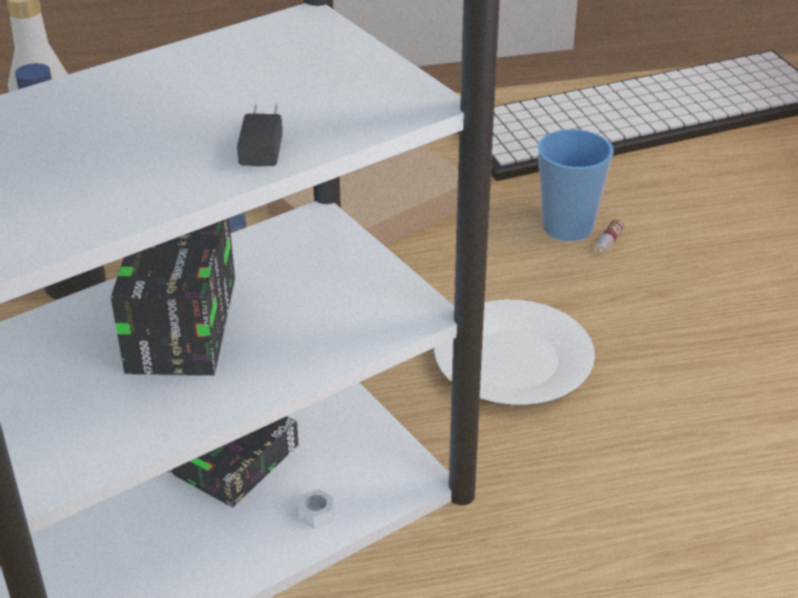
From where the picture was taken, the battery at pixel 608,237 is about 1295 millimetres away.
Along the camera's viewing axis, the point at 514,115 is 1479 millimetres out.
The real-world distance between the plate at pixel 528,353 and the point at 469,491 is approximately 190 millimetres.
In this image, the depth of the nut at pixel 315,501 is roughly 1014 millimetres.
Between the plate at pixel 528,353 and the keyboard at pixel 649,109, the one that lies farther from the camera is the keyboard.
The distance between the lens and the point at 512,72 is 3432 millimetres.
